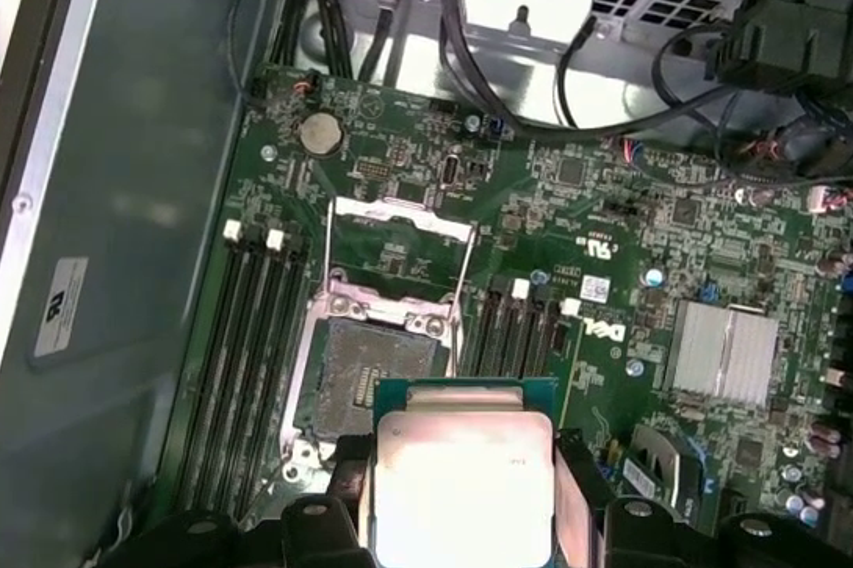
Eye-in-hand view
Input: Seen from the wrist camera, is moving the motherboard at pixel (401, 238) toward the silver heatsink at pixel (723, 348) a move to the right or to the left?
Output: right
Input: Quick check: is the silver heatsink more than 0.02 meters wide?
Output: yes
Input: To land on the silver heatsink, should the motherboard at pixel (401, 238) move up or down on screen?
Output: down
